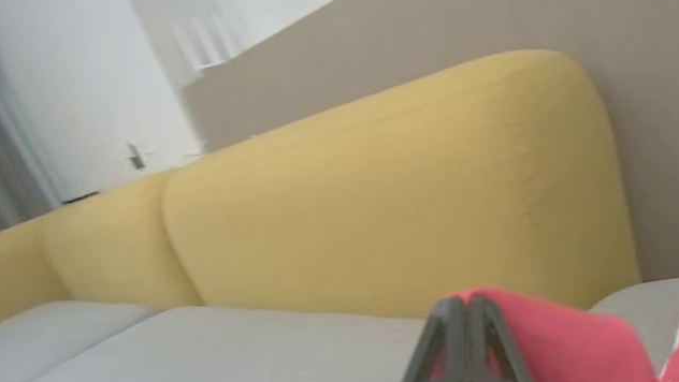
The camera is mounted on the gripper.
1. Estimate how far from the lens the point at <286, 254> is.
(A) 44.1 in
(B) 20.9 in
A
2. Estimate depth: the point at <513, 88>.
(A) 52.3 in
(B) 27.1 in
B
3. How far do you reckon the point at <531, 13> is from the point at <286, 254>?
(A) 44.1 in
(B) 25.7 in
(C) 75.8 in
B
